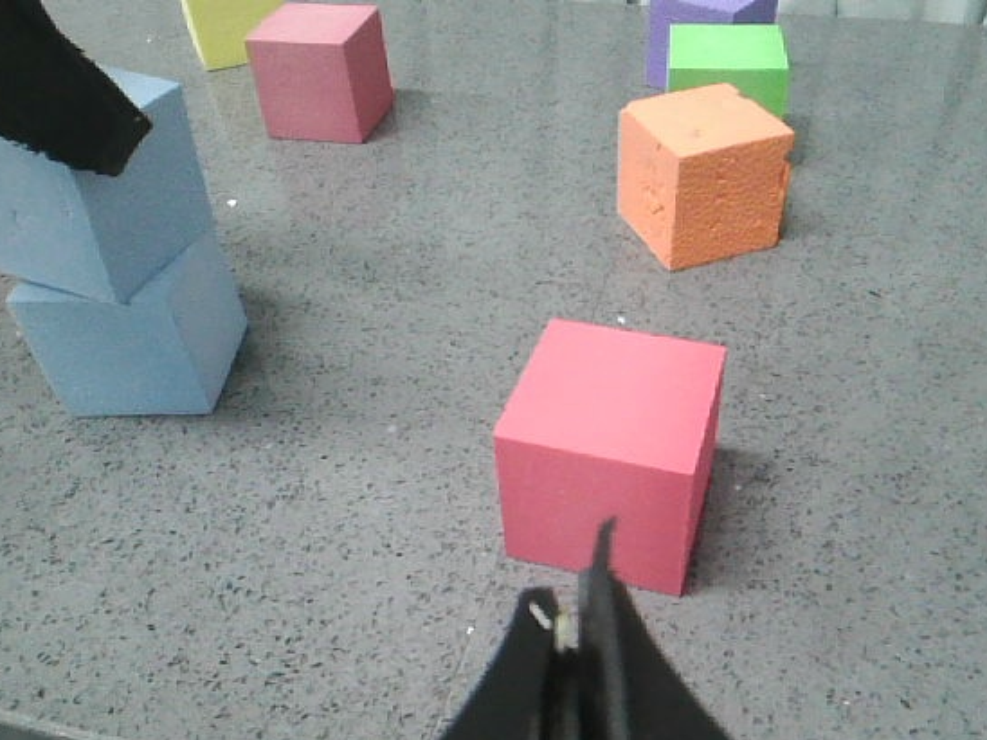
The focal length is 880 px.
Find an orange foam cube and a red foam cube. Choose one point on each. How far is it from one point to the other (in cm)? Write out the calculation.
Orange foam cube: pixel (705, 170), depth ≈ 39.9 cm
Red foam cube: pixel (606, 431), depth ≈ 26.6 cm
Difference across the image ≈ 12.5 cm
Depth difference = 39.9 - 26.6 = 13.3 cm
Total distance = √(difference across the image² + depth difference²) = √(12.5² + 13.3²) = 18.3 cm
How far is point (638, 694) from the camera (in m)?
0.085
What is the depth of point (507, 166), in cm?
51.2
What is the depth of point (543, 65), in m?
0.619
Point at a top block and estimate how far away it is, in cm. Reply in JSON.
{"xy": [78, 233], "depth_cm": 30.6}
